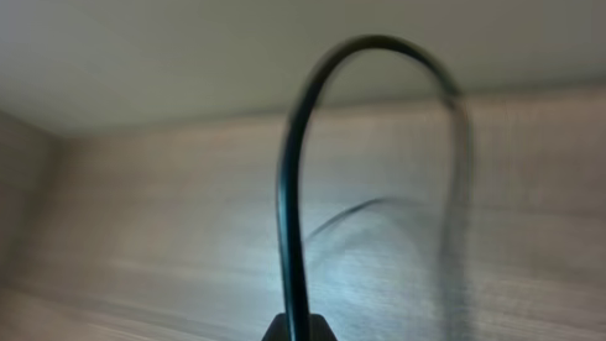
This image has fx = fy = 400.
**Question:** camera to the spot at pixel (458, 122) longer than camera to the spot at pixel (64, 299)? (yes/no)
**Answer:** no

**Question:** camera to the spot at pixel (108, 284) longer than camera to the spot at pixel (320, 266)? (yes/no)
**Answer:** yes

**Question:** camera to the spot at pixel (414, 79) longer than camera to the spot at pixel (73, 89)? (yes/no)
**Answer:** no

